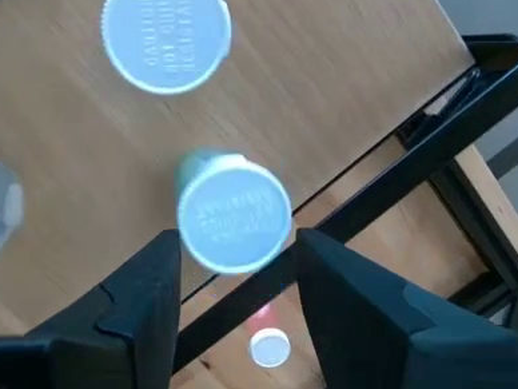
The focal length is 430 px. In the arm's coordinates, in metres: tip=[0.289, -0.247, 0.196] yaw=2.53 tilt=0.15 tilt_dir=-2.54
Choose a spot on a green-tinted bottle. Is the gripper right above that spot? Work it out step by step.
Green-tinted bottle: pixel (234, 214)
Spot straight below the gripper: (245, 246)
Offset right in the picture ~ -0.004 m
Offset up in the picture ~ 0.011 m
Picture right, in the arm's axes = (cos(yaw), sin(yaw)) = (cos(2.53), sin(2.53)) = (-0.819, 0.574)
Picture up, in the arm's axes = (-sin(yaw), cos(yaw)) = (-0.574, -0.819)
Move = offset right * picture right + offset up * picture up = -0.004 * (-0.819, 0.574) + 0.011 * (-0.574, -0.819) = (-0.003, -0.011) m
New position = tip + move = (0.289, -0.247) + (-0.003, -0.011) = (0.286, -0.258) m
Length of the move = sqrt((-0.003)**2 + (-0.011)**2) = 0.011 m
Lined up (within 0.02 m)? 0.011 < 0.02, so yes
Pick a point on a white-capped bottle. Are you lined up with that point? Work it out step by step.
White-capped bottle: pixel (164, 27)
Spot straight below the gripper: (245, 246)
Offset right in the picture ~ -0.019 m
Offset up in the picture ~ 0.051 m
Picture right, in the arm's axes = (cos(yaw), sin(yaw)) = (cos(2.53), sin(2.53)) = (-0.819, 0.574)
Picture up, in the arm's axes = (-sin(yaw), cos(yaw)) = (-0.574, -0.819)
Move = offset right * picture right + offset up * picture up = -0.019 * (-0.819, 0.574) + 0.051 * (-0.574, -0.819) = (-0.014, -0.053) m
New position = tip + move = (0.289, -0.247) + (-0.014, -0.053) = (0.275, -0.300) m
Length of the move = sqrt((-0.014)**2 + (-0.053)**2) = 0.055 m
Lined up (within 0.02 m)? 0.055 >= 0.02, so no
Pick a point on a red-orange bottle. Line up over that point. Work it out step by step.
Red-orange bottle: pixel (271, 348)
Spot straight below the gripper: (245, 246)
Offset right in the picture ~ 0.042 m
Offset up in the picture ~ -0.135 m
Picture right, in the arm's axes = (cos(yaw), sin(yaw)) = (cos(2.53), sin(2.53)) = (-0.819, 0.574)
Picture up, in the arm's axes = (-sin(yaw), cos(yaw)) = (-0.574, -0.819)
Move = offset right * picture right + offset up * picture up = 0.042 * (-0.819, 0.574) + (-0.135) * (-0.574, -0.819) = (0.043, 0.135) m
New position = tip + move = (0.289, -0.247) + (0.043, 0.135) = (0.332, -0.112) m
Length of the move = sqrt(0.043**2 + 0.135**2) = 0.142 m
Lined up before moving (within 0.02 m)? 0.142 >= 0.02, so no
